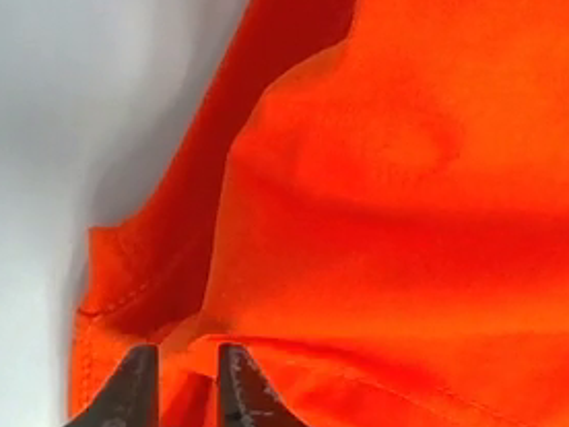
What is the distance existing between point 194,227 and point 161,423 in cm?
4.7

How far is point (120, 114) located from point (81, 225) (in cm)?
2.8

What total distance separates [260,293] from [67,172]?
0.052 meters

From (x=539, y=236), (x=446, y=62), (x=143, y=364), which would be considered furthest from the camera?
(x=539, y=236)

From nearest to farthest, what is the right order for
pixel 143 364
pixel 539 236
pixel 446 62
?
pixel 143 364
pixel 446 62
pixel 539 236

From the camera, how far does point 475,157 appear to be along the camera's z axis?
174mm

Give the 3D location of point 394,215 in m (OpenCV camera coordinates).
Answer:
(0.023, 0.001, 0.177)

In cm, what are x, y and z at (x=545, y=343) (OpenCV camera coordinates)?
(6.3, 3.2, 20.3)

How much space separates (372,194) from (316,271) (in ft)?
0.065

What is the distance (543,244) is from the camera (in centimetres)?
18.8

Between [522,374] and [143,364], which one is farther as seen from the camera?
[522,374]

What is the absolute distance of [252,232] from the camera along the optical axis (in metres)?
0.171

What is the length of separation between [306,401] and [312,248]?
42mm

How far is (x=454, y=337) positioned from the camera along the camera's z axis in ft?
0.629

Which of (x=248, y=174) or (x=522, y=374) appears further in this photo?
(x=522, y=374)

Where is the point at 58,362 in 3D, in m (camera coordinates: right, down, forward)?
(-0.056, 0.037, 0.195)

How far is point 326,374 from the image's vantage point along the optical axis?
0.190 metres

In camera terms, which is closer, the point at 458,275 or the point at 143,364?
the point at 143,364

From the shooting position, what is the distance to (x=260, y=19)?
0.173 meters

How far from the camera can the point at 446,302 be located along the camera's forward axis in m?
0.181

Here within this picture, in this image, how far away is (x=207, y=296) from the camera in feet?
0.568

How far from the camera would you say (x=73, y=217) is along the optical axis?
0.601 feet

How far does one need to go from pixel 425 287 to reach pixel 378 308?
12 millimetres
